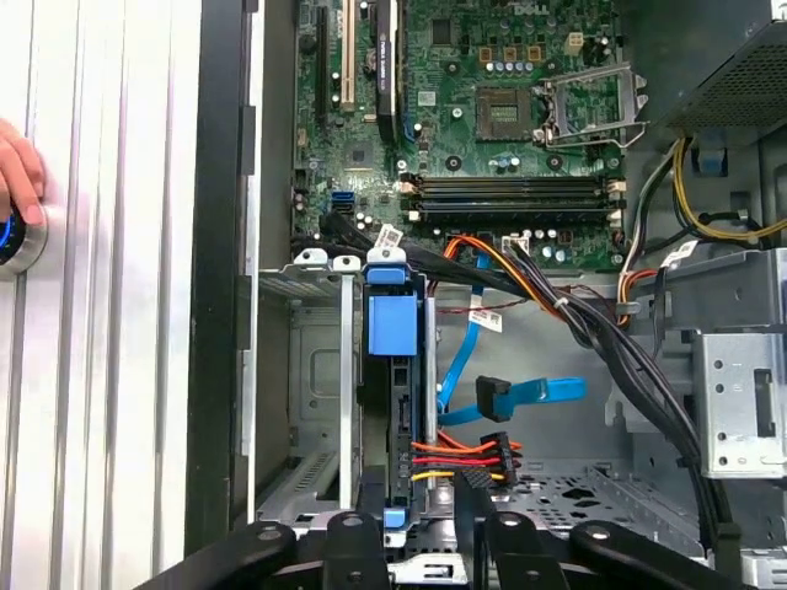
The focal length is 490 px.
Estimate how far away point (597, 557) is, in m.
0.103
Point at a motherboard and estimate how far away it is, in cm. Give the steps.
Location: (455, 117)
Opposite edges: (297, 125), (631, 137)
Apparent size = √((631 − 297)² + (137 − 125)²) = 334 px
Physical size ≈ 24.5 cm
Depth = focal length × physical size ÷ apparent size = 490 × 24.5 ÷ 334 = 35.9 cm
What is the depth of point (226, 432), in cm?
20.0
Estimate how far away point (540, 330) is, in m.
0.371
